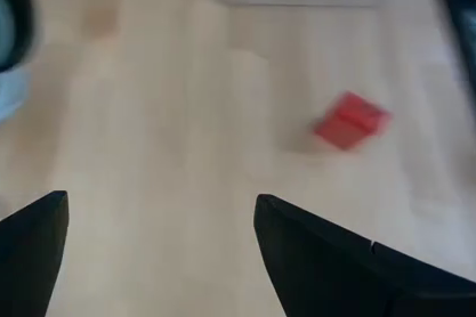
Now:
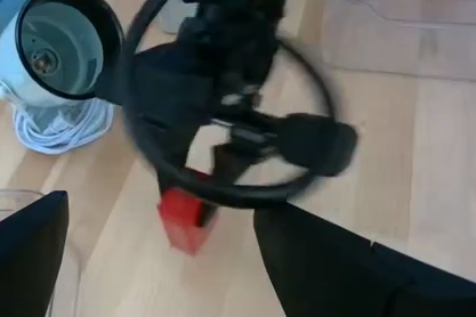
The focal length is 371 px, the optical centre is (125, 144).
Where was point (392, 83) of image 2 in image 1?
[282, 15]
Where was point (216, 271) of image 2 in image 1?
[172, 222]
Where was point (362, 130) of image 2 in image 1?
[264, 67]
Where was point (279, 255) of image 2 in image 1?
on the gripper
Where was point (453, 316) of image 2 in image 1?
on the gripper
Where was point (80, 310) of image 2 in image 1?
hidden
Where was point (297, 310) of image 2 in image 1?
on the gripper
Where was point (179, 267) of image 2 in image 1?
[136, 227]
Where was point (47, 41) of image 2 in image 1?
out of view
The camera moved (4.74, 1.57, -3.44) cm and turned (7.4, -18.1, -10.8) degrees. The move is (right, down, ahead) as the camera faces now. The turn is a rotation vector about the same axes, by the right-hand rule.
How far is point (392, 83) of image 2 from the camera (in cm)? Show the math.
Same point in image 1: (282, 15)
Lens distortion: small
With the camera's turn undone = (282, 15) rotated by (-7.4, 18.1, 10.8) degrees = (461, 94)
Parallax in x = 461 - 392 = 69 px
Pixels from centre = 461 - 125 = 336 px
Depth = (focal length * move right - pixels from centre * move ahead) / parallax = (371 * 4.74 - 336 * (-3.44)) / 69 = (1758.54 - (-1155.84)) / 69 = 2914.38 / 69 = 42.2 cm
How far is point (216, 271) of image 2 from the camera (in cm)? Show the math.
Same point in image 1: (172, 222)
Lens distortion: small
With the camera's turn undone = (172, 222) rotated by (-7.4, 18.1, 10.8) degrees = (281, 304)
Parallax in x = 281 - 216 = 65 px
Pixels from centre = 281 - 125 = 156 px
Depth = (focal length * move right - pixels from centre * move ahead) / parallax = (371 * 4.74 - 156 * (-3.44)) / 65 = (1758.54 - (-536.64)) / 65 = 2295.18 / 65 = 35.3 cm
